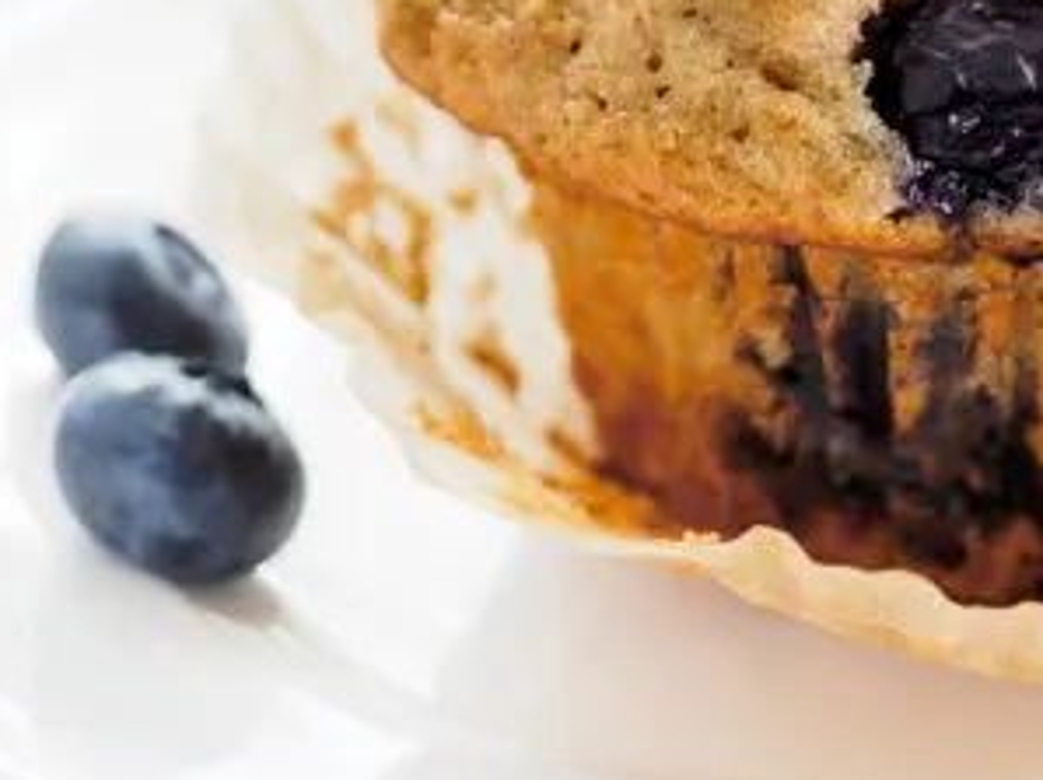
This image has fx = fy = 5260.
<question>how far is the blueberry pair @ x=162, y=403 from the blueberry muffin @ x=992, y=33 in real life
Use a full sentence.</question>
<answer>In the real scene, the blueberry muffin @ x=992, y=33 and the blueberry pair @ x=162, y=403 are separated by 5.6 centimeters, point to point.</answer>
<question>Whats the length of the blueberry pair
Use a full sentence.</question>
<answer>From one end to the other, the blueberry pair is roughly 2.4 centimeters.</answer>
<question>The blueberry pair — how wide is it in reality? Tell me briefly.</question>
<answer>In reality, the blueberry pair is 1.3 centimeters wide.</answer>
